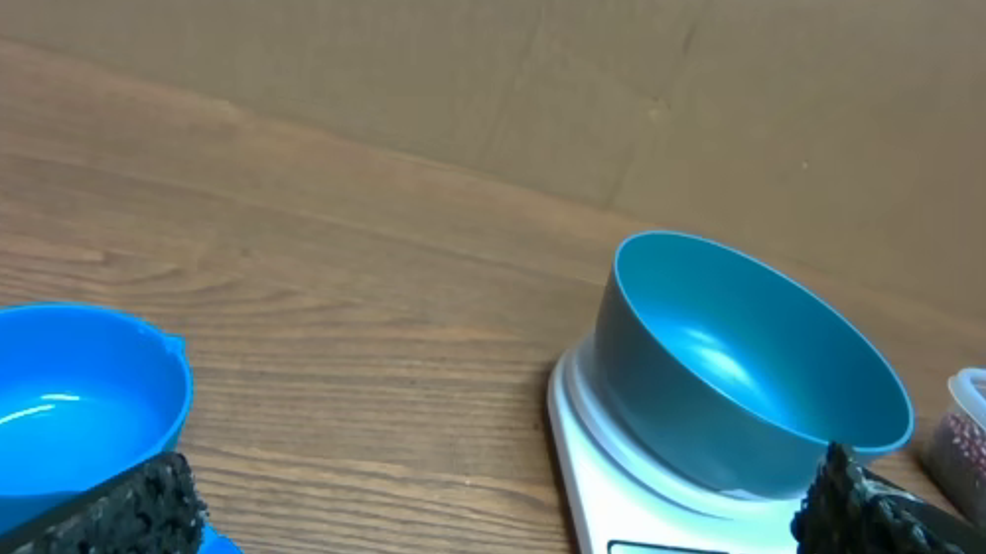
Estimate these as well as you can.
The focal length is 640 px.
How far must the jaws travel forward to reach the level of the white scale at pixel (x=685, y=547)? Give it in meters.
0.139m ahead.

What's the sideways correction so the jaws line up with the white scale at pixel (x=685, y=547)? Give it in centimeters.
8.0cm to the right, roughly.

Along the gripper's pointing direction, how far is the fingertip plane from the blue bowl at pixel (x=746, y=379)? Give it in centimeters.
The blue bowl at pixel (x=746, y=379) is 25.8cm ahead.

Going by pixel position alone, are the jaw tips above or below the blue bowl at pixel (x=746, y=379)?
In the image, the jaw tips are below the blue bowl at pixel (x=746, y=379).

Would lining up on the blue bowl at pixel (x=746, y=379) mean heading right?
yes

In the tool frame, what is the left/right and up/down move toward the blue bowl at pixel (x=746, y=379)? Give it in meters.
Move 0.145m to the right and 0.169m down.

